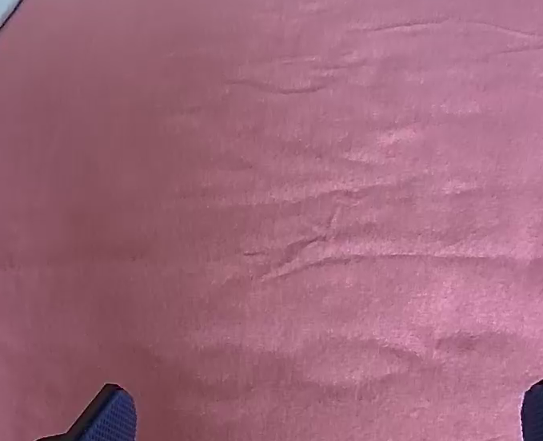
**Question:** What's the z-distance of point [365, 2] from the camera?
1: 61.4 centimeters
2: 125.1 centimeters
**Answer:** 1

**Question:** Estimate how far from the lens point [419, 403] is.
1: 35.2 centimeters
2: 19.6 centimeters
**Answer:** 1

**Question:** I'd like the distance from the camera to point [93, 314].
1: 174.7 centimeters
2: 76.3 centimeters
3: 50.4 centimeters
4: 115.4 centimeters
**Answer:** 3

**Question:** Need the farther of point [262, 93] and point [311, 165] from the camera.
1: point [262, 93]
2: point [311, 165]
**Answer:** 1

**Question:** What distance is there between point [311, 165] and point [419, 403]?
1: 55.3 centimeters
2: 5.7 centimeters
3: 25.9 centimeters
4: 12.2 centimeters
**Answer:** 3

